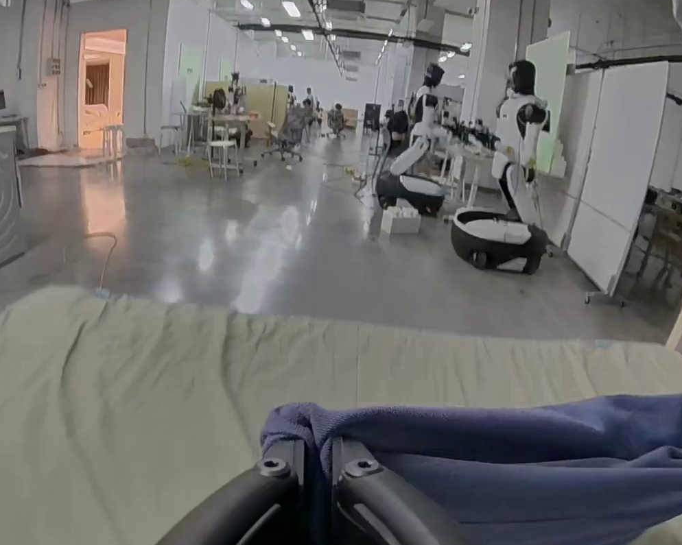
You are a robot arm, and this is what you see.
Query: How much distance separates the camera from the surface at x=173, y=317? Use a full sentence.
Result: By my estimate, the surface at x=173, y=317 is 0.85 metres from the camera.
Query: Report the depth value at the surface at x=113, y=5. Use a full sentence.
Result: Measured from the camera, the surface at x=113, y=5 is 4.95 metres away.
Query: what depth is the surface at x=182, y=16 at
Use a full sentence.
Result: The camera is separated from the surface at x=182, y=16 by 5.43 metres.
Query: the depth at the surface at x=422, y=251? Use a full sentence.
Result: The z-distance from the camera to the surface at x=422, y=251 is 2.95 metres.
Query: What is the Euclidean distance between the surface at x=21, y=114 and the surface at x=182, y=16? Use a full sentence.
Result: A straight line from the surface at x=21, y=114 to the surface at x=182, y=16 would be 3.35 metres long.
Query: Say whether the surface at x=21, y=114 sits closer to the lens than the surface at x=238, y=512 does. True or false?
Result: false
